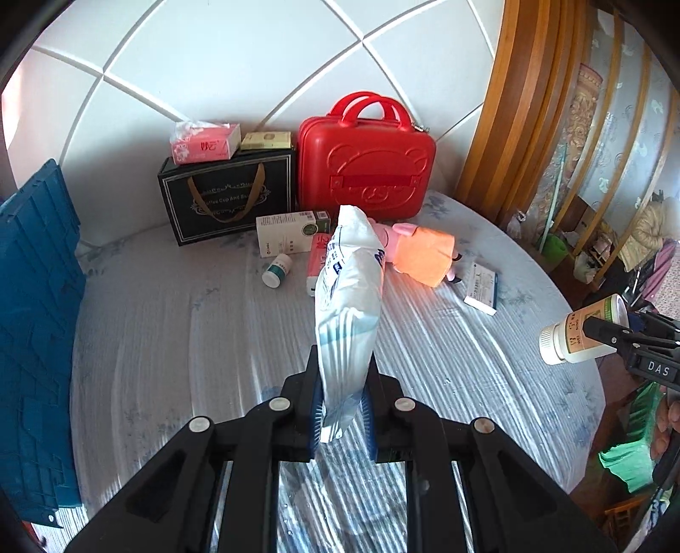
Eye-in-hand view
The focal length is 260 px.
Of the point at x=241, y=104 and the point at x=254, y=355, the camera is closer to the point at x=254, y=355.
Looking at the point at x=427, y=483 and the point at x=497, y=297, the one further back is the point at x=497, y=297.
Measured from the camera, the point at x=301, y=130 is 0.443 m away.
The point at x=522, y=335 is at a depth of 0.431 m.
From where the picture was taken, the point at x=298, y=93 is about 0.477 m away.
